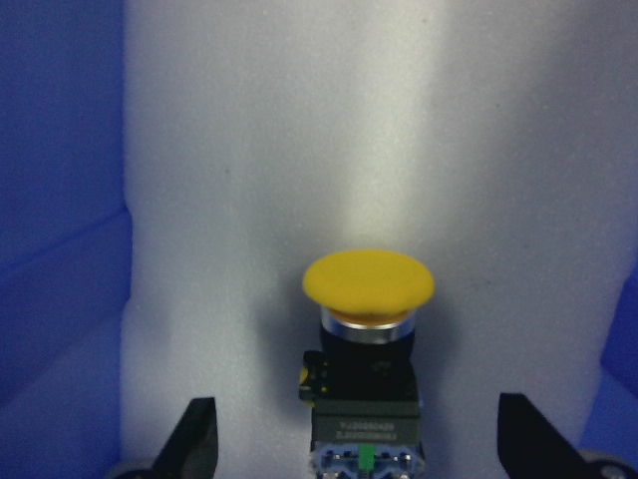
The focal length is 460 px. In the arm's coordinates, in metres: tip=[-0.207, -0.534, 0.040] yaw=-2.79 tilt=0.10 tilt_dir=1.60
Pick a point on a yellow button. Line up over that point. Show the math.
Yellow button: pixel (355, 281)
Where the gripper would land: (355, 406)
Offset right in the image ≈ 0.000 m
Offset up in the image ≈ 0.048 m
Image right, in the arm's axes = (cos(yaw), sin(yaw)) = (cos(-2.79), sin(-2.79)) = (-0.939, -0.344)
Image up, in the arm's axes = (-sin(yaw), cos(yaw)) = (0.344, -0.939)
Move = offset right × image right + offset up × image up = 0.000 × (-0.939, -0.344) + 0.048 × (0.344, -0.939) = (0.017, -0.045) m
Target = tip + move = (-0.207, -0.534) + (0.017, -0.045) = (-0.190, -0.579) m
Length of the move = √(0.017² + (-0.045)²) = 0.048 m
Lined up before moving (within 0.02 m)? 0.048 ≥ 0.02, so no
